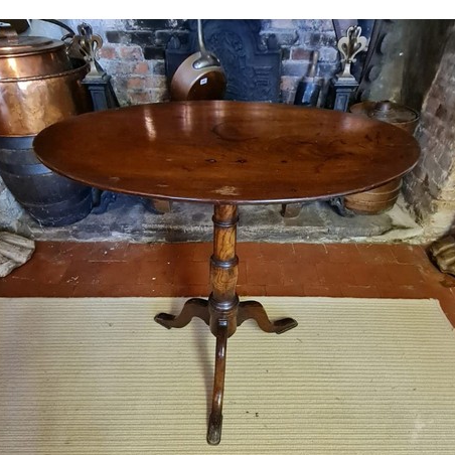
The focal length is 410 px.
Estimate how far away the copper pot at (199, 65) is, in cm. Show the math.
Opposite edges: (198, 19), (198, 100)
Actual span ≈ 37.2 cm
Apparent span = 100 - 19 = 81 px
Depth = focal length · actual span / apparent span = 410 · 37.2 / 81 = 188.3 cm
